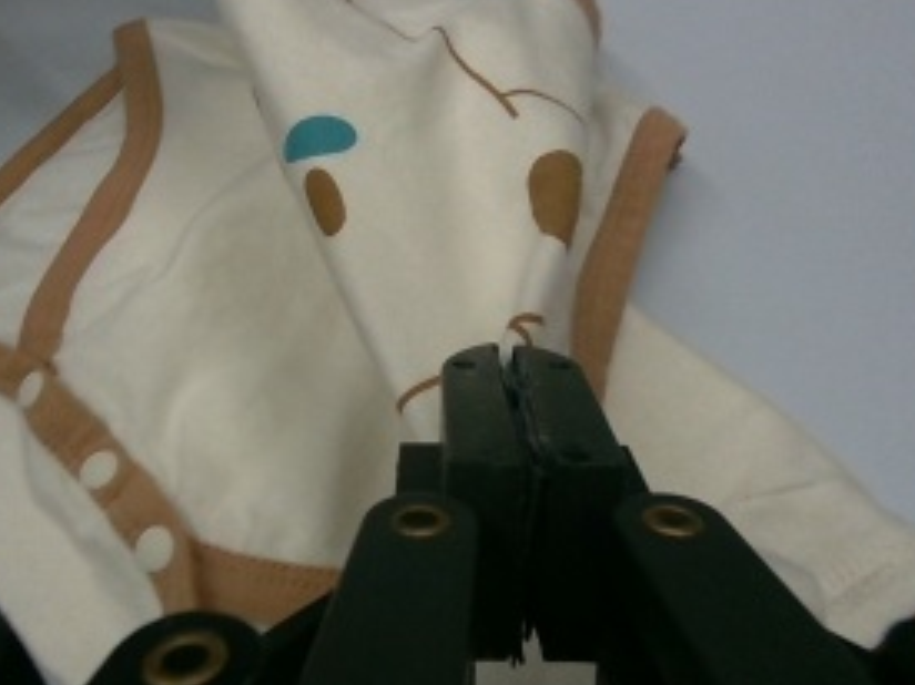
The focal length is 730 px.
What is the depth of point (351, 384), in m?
0.178
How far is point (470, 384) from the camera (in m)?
0.095
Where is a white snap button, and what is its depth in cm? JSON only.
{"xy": [154, 550], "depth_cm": 14.8}
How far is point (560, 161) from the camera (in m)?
0.160
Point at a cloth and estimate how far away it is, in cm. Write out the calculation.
Position in the image: (334, 197)
Endpoints: (17, 627), (641, 239)
Apparent size = sqrt((641 - 17)**2 + (627 - 239)**2) = 735 px
Physical size ~ 17.0 cm
Distance from the camera = focal length * physical size / apparent size = 730 * 17.0 / 735 = 16.9 cm
